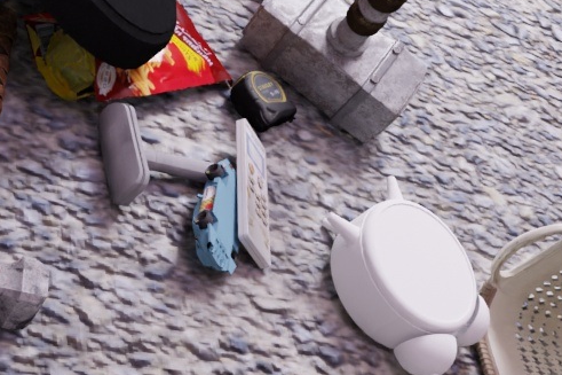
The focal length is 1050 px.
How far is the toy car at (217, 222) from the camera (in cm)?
89.9
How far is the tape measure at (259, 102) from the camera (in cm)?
103.2
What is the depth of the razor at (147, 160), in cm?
91.9
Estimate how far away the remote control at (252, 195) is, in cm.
94.2
